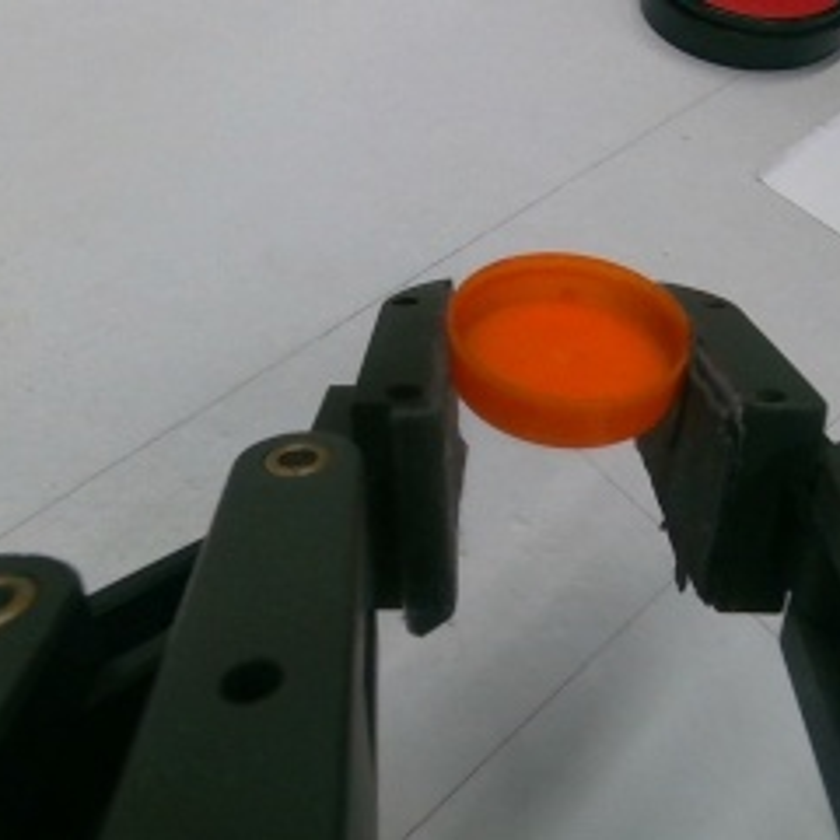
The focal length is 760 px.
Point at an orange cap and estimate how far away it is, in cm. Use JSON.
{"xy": [568, 334], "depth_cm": 8.3}
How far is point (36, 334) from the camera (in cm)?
17.2
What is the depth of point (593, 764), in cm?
12.9
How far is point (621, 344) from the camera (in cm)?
8.3
